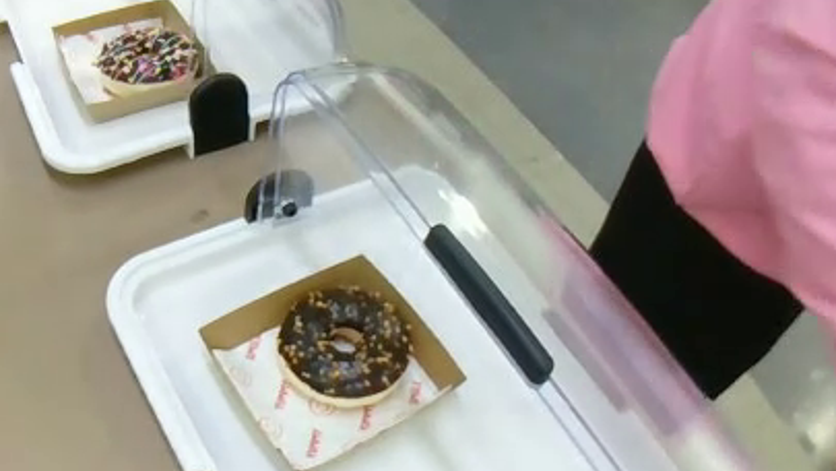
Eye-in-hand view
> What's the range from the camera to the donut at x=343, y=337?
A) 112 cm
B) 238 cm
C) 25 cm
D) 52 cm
D) 52 cm
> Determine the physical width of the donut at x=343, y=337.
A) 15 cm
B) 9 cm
B) 9 cm
